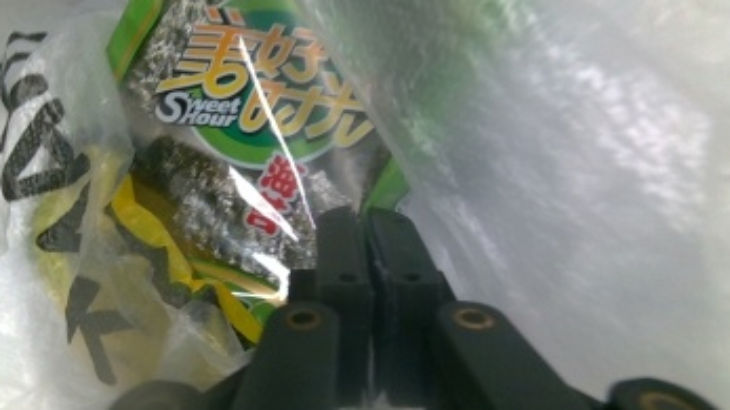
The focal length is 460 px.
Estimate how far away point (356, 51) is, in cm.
13.4
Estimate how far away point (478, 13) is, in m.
0.12
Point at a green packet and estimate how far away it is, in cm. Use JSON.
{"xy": [261, 150], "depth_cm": 11.9}
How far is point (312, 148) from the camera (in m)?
0.12
